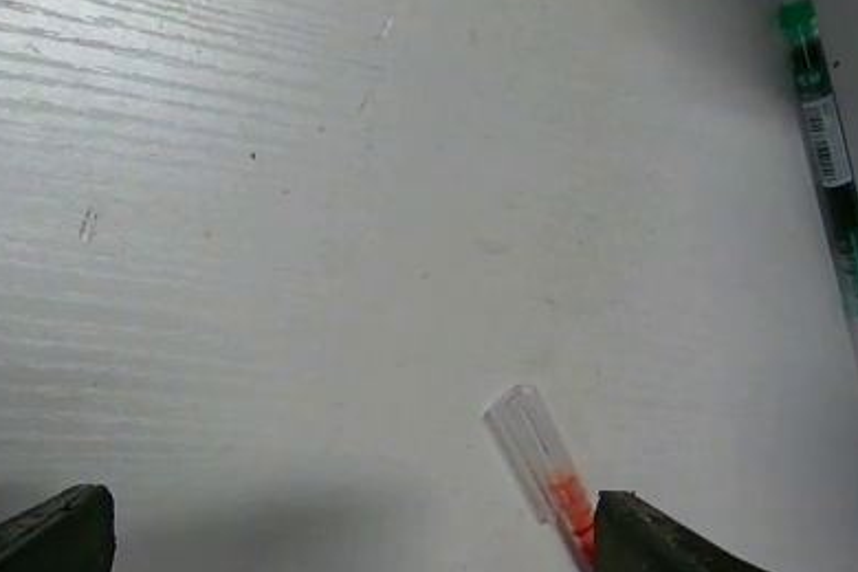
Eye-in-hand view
how much to nudge the hand left or right for the green pen
(Unit: cm) Just the number. Use signs: + is left. -15.1
